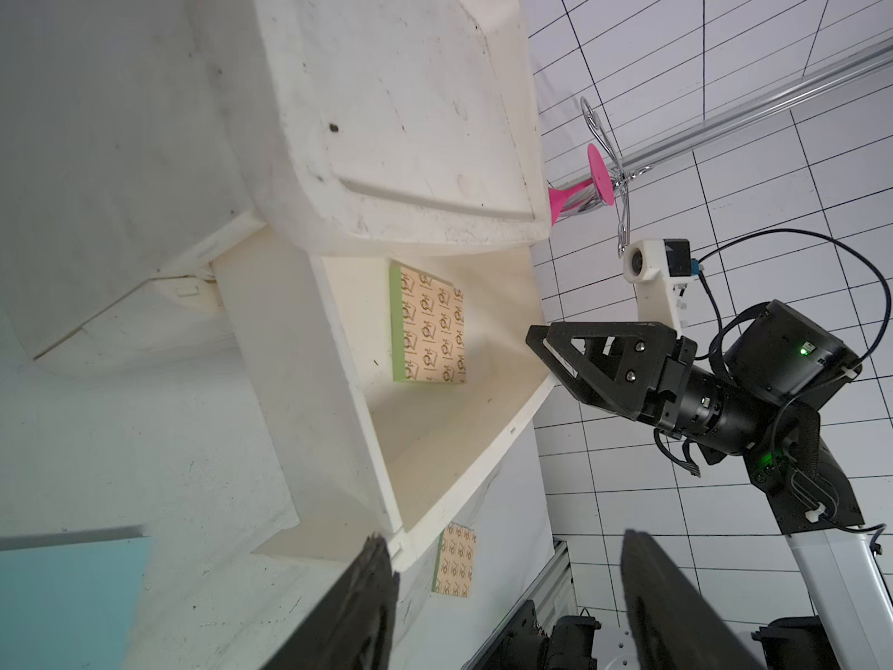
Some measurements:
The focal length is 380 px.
Distance from the fingertips to the blue sticky note located at <56, 601>: 11.2 inches.
